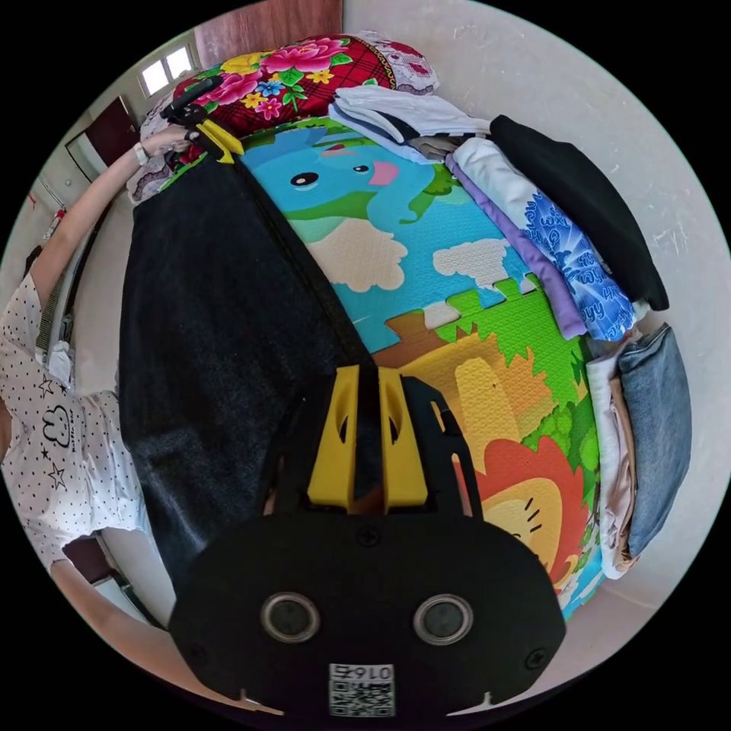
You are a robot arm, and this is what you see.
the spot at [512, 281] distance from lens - 30 cm
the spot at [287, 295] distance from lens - 26 cm
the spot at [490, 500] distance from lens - 23 cm
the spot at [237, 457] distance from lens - 22 cm
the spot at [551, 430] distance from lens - 25 cm
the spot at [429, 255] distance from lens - 30 cm
